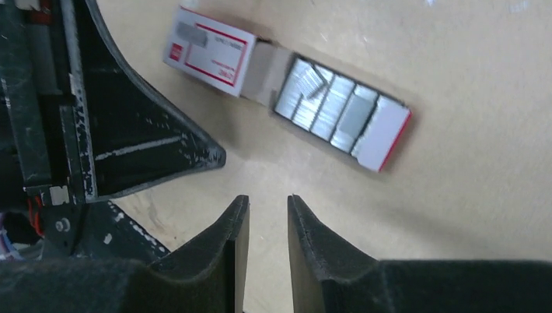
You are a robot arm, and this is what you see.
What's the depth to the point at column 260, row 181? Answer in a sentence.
Seen from the camera, the point at column 260, row 181 lies at a depth of 224 mm.
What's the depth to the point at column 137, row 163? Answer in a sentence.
Seen from the camera, the point at column 137, row 163 lies at a depth of 180 mm.
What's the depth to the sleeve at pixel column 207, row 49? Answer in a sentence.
Seen from the camera, the sleeve at pixel column 207, row 49 lies at a depth of 208 mm.
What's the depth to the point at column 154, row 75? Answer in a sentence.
Seen from the camera, the point at column 154, row 75 lies at a depth of 256 mm.
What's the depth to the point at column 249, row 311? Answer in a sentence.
Seen from the camera, the point at column 249, row 311 lies at a depth of 244 mm.
